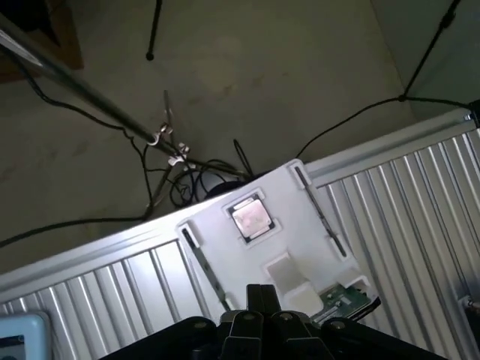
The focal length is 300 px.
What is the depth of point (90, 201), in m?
1.232
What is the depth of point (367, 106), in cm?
131.2
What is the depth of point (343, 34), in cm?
134.2
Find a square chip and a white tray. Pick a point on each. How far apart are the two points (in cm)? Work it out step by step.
Square chip: at (252, 218), depth ≈ 38.8 cm
White tray: at (292, 199), depth ≈ 40.5 cm
Difference in the image plane ≈ 6.1 cm
Depth difference = 40.5 - 38.8 = 1.7 cm
Total distance = sqrt(difference in the image plane^2 + depth difference^2) = sqrt(6.1^2 + 1.7^2) = 6.3 cm
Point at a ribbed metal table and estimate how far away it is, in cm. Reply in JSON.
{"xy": [420, 196], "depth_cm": 42.4}
